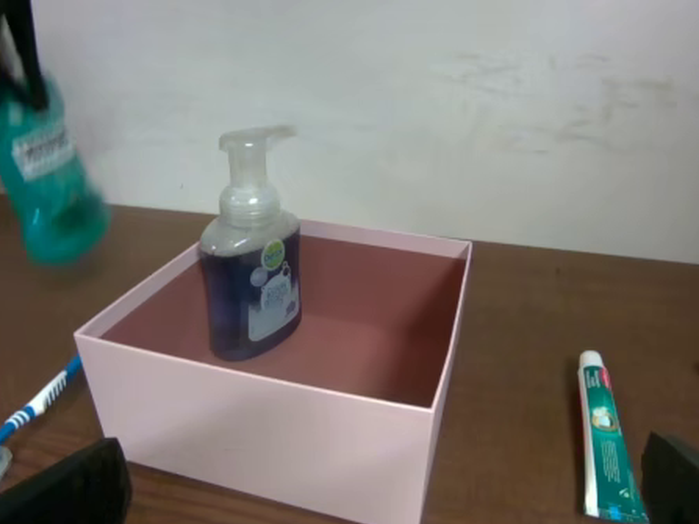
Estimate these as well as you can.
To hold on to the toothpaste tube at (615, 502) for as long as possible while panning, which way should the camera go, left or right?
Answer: right
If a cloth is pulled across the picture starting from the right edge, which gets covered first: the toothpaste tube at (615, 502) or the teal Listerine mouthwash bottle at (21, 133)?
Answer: the toothpaste tube
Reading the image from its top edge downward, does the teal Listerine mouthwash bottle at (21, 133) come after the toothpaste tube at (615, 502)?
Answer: no
